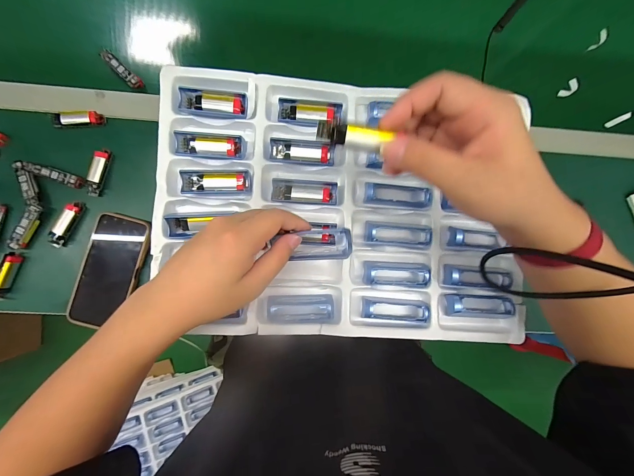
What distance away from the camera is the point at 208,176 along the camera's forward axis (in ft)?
1.058

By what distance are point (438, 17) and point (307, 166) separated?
0.404 meters

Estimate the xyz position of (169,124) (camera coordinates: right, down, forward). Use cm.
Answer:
(-17.5, -13.4, 32.2)

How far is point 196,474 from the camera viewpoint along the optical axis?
20.2cm

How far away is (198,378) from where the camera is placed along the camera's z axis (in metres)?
0.964

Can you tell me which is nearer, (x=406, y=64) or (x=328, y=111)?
(x=328, y=111)

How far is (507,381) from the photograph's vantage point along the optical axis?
2.291 feet

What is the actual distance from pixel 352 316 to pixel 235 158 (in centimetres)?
24.1

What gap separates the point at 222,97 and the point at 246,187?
0.366ft

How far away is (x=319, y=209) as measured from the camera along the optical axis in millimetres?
337

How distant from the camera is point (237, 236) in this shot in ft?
0.695

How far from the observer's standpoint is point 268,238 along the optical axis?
0.753 ft

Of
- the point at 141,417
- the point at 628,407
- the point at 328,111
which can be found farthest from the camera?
the point at 141,417

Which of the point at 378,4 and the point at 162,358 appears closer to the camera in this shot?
the point at 378,4

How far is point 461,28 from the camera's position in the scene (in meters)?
0.470

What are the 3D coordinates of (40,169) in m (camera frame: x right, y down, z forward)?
(-0.396, -0.098, 0.391)

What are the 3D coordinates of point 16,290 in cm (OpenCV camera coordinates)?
(-43.5, 7.5, 39.5)

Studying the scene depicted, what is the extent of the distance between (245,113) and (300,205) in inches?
5.12

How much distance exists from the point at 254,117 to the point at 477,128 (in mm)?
247

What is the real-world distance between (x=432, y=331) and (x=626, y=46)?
31.87 inches

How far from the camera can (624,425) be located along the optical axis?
223 mm

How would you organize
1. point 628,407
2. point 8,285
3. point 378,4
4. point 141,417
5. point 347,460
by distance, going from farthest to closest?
1. point 141,417
2. point 378,4
3. point 8,285
4. point 628,407
5. point 347,460

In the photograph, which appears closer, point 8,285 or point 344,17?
point 8,285
